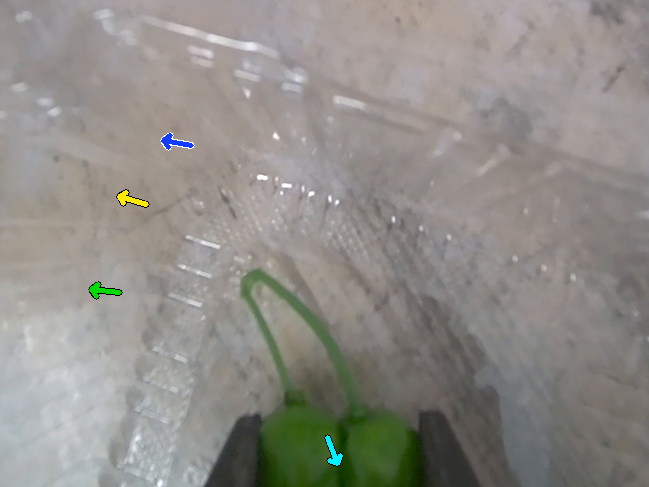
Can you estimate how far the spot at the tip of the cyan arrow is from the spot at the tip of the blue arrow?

7.0 centimeters

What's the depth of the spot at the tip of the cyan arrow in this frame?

8.9 centimeters

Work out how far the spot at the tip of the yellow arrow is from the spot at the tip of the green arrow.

1.9 centimeters

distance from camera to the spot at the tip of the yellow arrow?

11.1 centimeters

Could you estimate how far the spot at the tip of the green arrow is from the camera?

11.2 centimeters

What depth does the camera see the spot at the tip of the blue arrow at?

11.0 centimeters

